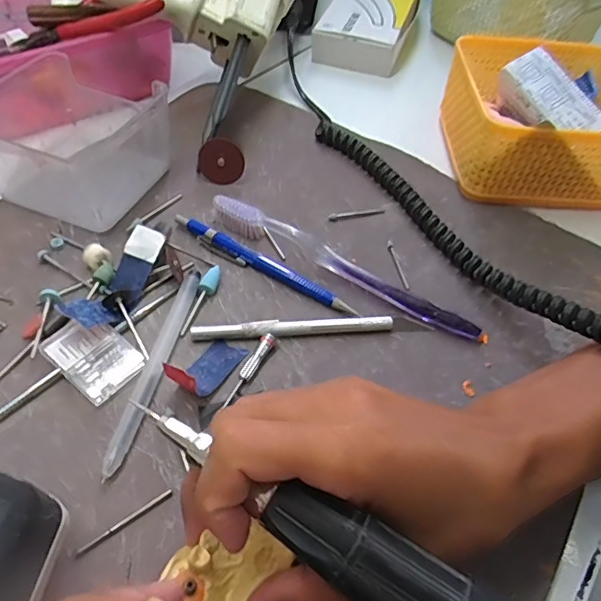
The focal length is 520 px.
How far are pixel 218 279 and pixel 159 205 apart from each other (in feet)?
0.29

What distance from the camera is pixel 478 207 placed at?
0.38 metres

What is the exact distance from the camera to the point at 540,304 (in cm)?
28.3

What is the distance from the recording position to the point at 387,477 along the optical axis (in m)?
0.18

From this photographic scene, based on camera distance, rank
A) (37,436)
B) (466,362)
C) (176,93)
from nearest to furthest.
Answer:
(37,436)
(466,362)
(176,93)

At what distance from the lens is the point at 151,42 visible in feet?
1.41

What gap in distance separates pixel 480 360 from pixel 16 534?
0.766 feet

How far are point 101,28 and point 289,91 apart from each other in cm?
15.6

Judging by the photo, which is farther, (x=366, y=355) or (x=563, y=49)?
(x=563, y=49)

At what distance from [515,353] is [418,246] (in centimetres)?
10.1

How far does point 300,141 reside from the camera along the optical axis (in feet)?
1.37

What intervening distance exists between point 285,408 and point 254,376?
8.5 centimetres

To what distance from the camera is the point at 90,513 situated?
0.24m

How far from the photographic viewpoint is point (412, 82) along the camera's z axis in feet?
1.54

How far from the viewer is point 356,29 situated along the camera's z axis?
1.590 ft

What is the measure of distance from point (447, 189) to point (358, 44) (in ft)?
0.61

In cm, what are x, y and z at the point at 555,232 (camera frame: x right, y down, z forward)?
(18.4, -4.9, 36.4)

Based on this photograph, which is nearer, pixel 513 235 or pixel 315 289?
pixel 315 289

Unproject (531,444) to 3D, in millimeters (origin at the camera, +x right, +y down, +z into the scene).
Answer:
(95, 59, 206)

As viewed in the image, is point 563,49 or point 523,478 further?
point 563,49

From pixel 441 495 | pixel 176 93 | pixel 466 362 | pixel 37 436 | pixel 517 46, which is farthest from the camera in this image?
pixel 176 93

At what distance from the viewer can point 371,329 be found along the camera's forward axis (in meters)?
0.30

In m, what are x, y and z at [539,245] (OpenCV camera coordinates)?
(0.166, -0.038, 0.352)
